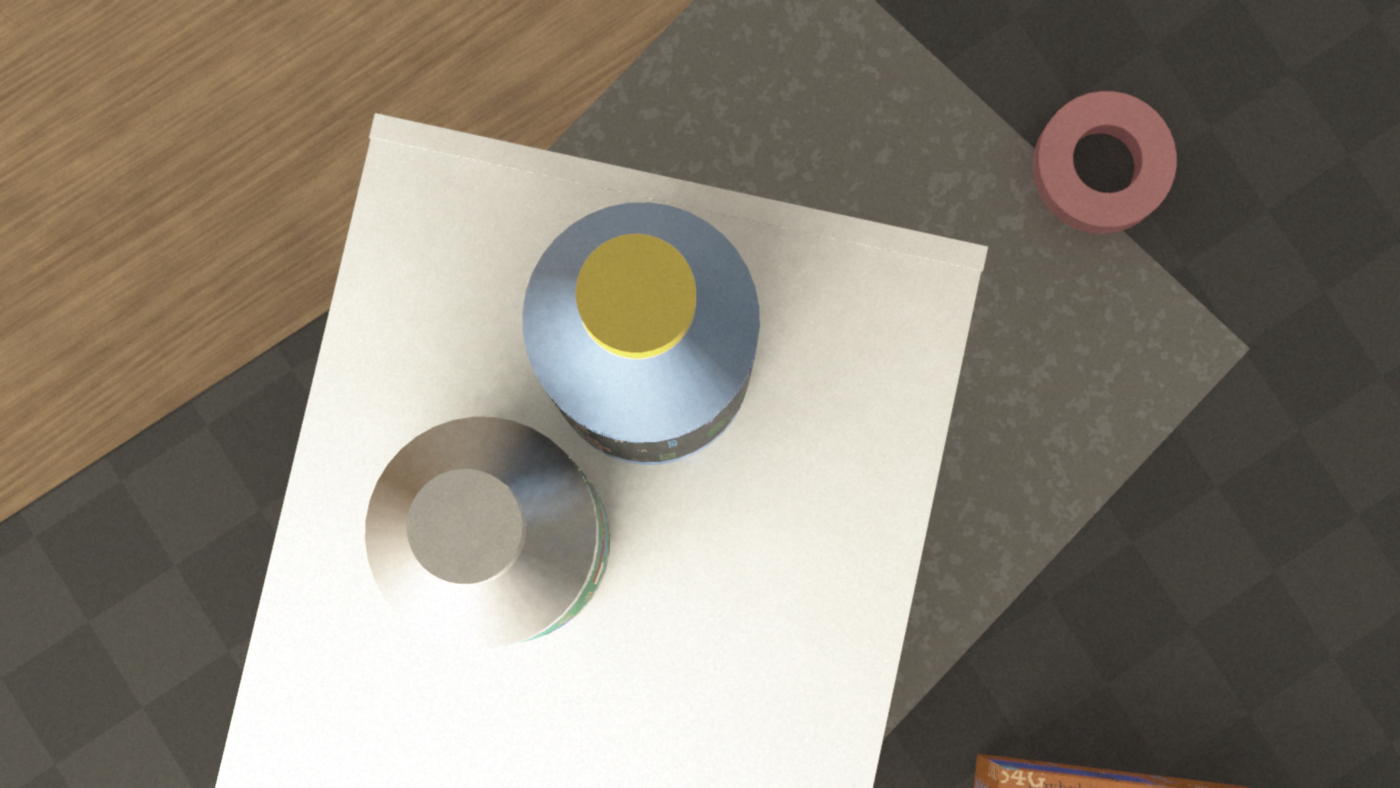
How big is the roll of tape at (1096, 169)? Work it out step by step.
True span: about 6.7 cm
Opposite edges: (1053, 213), (1155, 111)
Span in pixels = sqrt((1155 - 1053)^2 + (213 - 111)^2) = 144 px
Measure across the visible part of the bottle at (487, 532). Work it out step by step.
True span: about 6.4 cm
Opposite edges: (487, 417), (487, 648)
Span in pixels = 648 - 417 = 231 px
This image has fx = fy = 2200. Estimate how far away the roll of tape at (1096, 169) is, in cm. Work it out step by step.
Distance = focal length * true span / span in pixels = 2200 * 6.7 / 144 = 102.4 cm
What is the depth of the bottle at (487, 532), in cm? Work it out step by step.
Distance = focal length * true span / span in pixels = 2200 * 6.4 / 231 = 61.0 cm
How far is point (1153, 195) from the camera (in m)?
1.003
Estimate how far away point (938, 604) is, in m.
1.004
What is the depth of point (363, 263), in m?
0.714
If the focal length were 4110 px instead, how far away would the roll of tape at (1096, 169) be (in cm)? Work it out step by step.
Distance = focal length * true span / span in pixels = 4110 * 6.7 / 144 = 191.2 cm
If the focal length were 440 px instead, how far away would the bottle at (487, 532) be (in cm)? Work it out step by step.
Distance = focal length * true span / span in pixels = 440 * 6.4 / 231 = 12.2 cm
